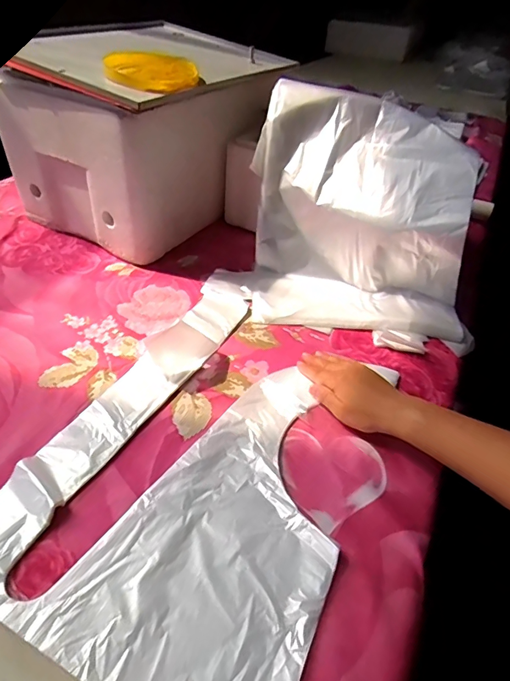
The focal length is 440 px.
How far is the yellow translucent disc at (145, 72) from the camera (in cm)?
61.7
